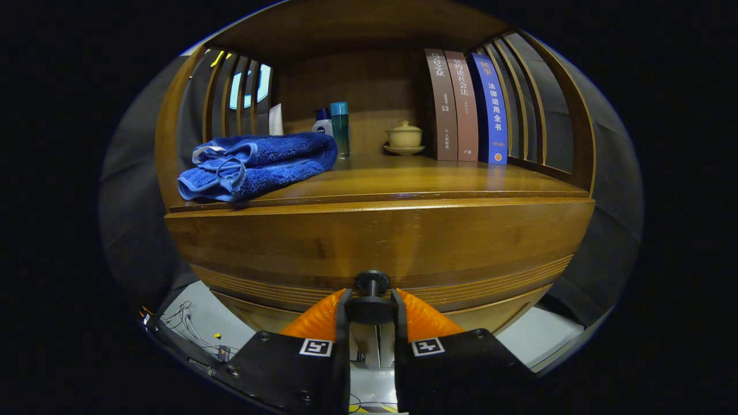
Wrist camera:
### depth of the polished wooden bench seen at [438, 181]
It's about 14.5 cm away.

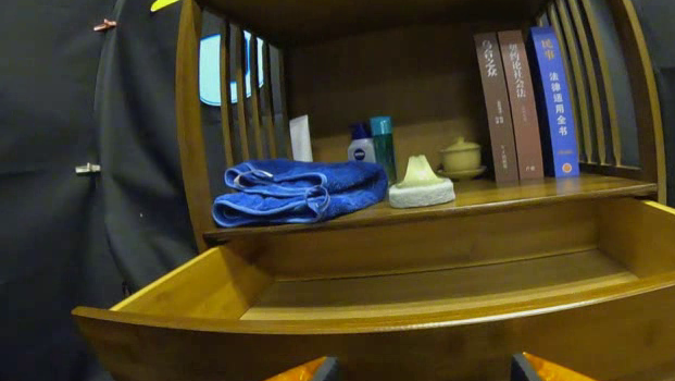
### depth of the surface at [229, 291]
It's about 41.2 cm away.

